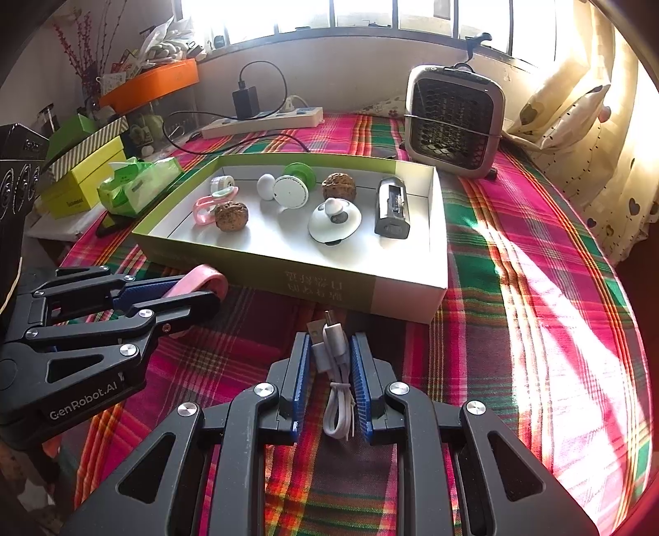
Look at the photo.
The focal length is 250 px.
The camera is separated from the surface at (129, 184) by 0.212 metres.
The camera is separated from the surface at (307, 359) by 0.104 metres.
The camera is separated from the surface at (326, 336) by 0.116 metres.
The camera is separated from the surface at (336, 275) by 0.131 metres.
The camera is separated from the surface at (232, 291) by 0.169 metres.
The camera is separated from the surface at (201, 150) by 0.394 metres.
